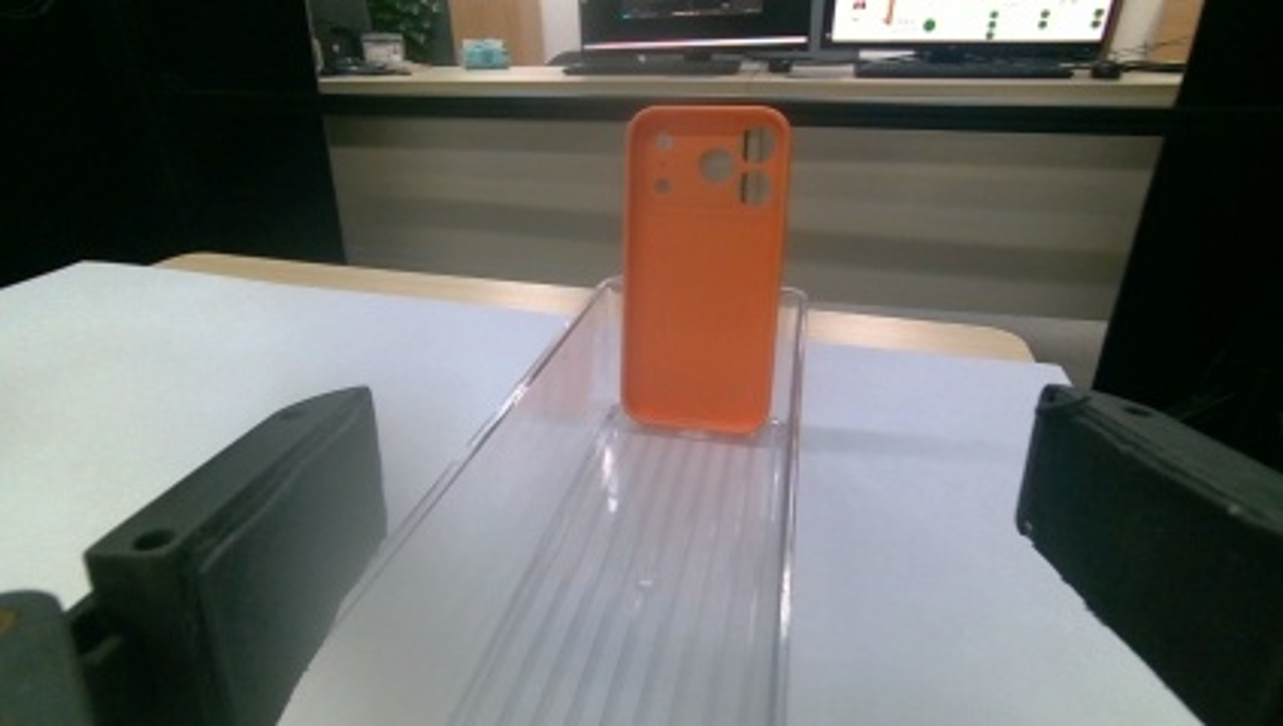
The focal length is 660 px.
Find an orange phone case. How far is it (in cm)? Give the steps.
Position in the image: (709, 152)
Edges: (700, 427), (709, 107)
Span in the image = √((709 - 700)² + (427 - 107)²) = 320 px
Actual span ≈ 15.2 cm
Depth = focal length · actual span / span in the image = 660 · 15.2 / 320 = 31.4 cm
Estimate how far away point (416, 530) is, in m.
0.17
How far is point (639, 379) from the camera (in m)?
0.34
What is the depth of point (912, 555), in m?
0.26
